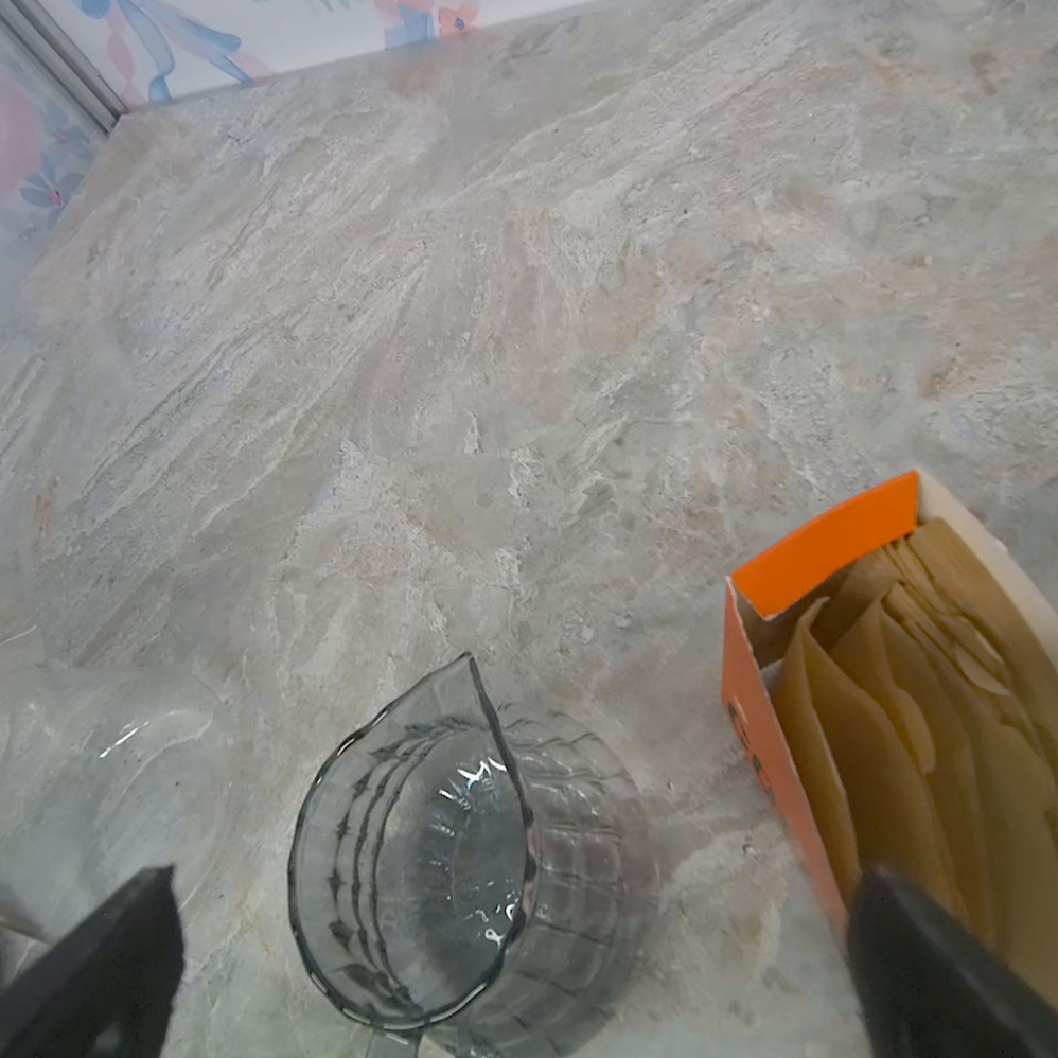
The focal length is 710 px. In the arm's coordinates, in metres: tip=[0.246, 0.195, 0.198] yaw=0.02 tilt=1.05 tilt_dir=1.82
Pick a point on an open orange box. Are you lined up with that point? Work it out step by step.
Open orange box: at (797, 572)
Going straight down, the gripper lands at: (708, 936)
Offset right in the image ~ 0.047 m
Offset up in the image ~ 0.071 m
Image right, in the arm's axes = (cos(yaw), sin(yaw)) = (cos(0.02), sin(0.02)) = (1.000, 0.020)
Image up, in the arm's axes = (-sin(yaw), cos(yaw)) = (-0.020, 1.000)
Move = offset right * image right + offset up * image up = 0.047 * (1.000, 0.020) + 0.071 * (-0.020, 1.000) = (0.046, 0.072) m
New position = tip + move = (0.246, 0.195) + (0.046, 0.072) = (0.292, 0.267) m
Distance to move = sqrt(0.046**2 + 0.072**2) = 0.085 m
Lined up (within 0.02 m)? 0.085 >= 0.02, so no
